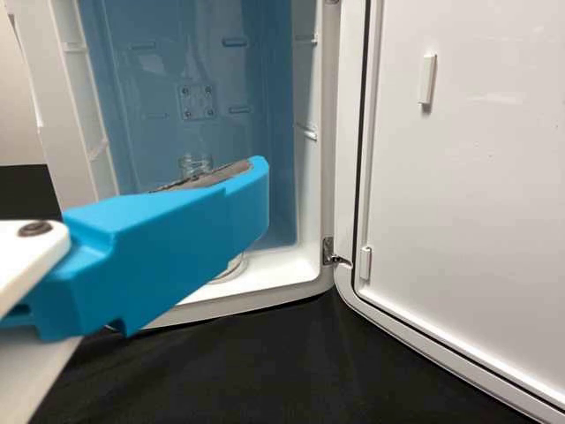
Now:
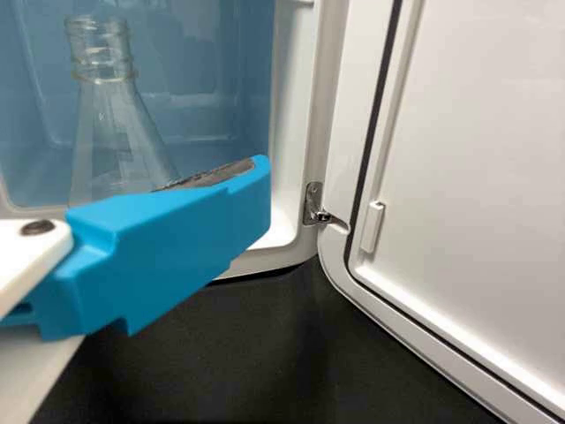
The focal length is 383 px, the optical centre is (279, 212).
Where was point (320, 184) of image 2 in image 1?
[331, 238]
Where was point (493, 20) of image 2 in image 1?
[408, 150]
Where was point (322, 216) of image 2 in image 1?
[335, 258]
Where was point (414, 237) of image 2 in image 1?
[390, 266]
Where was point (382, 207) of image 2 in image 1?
[369, 250]
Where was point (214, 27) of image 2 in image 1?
[250, 134]
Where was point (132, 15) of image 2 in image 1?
[197, 134]
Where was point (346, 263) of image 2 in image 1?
[353, 288]
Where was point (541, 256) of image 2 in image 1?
[454, 270]
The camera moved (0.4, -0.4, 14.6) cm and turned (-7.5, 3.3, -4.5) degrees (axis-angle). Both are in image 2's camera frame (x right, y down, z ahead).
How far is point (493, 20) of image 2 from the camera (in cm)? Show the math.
Same point in image 1: (408, 150)
Lens distortion: small
Corrected for the turn = (408, 150) rotated by (7.5, -3.3, 4.5) degrees = (394, 109)
Disparity in x = 394 - 493 = -99 px
Pixels from centre = 394 - 279 = 115 px
Depth = (focal length * move right - pixels from centre * move ahead) / disparity = (383 * 0.4 - 115 * 14.6) / (-99) = (153.2 - 1679) / (-99) = -1525.8 / (-99) = 15.4 cm
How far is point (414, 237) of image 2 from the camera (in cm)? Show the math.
Same point in image 1: (390, 266)
Lens distortion: small
Corrected for the turn = (390, 266) rotated by (7.5, -3.3, 4.5) degrees = (363, 223)
Disparity in x = 363 - 414 = -51 px
Pixels from centre = 363 - 279 = 84 px
Depth = (focal length * move right - pixels from centre * move ahead) / disparity = (383 * 0.4 - 84 * 14.6) / (-51) = (153.2 - 1226.4) / (-51) = -1073.2 / (-51) = 21.0 cm
